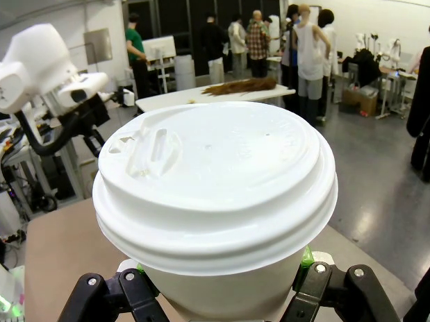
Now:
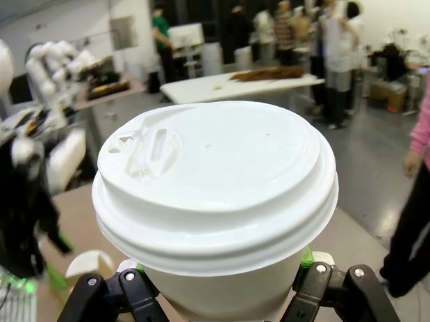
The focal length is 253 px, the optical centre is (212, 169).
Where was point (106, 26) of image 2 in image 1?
[81, 39]
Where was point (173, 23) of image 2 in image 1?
[145, 36]
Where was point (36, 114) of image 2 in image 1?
[12, 132]
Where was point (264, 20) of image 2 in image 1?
[236, 30]
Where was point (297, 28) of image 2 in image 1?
[269, 37]
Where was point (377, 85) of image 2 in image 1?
[349, 91]
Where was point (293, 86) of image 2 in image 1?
[265, 97]
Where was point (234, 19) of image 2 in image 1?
[208, 30]
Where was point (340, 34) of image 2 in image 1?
[312, 42]
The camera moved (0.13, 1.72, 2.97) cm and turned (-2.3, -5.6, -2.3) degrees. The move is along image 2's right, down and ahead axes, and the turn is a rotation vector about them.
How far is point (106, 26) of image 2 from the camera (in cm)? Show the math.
In image 1: (81, 39)
Lens distortion: too large to triangulate
Estimated depth ≈ 477.0 cm
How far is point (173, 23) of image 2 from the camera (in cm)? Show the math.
In image 1: (145, 36)
Lens distortion: too large to triangulate
Estimated depth ≈ 524.8 cm
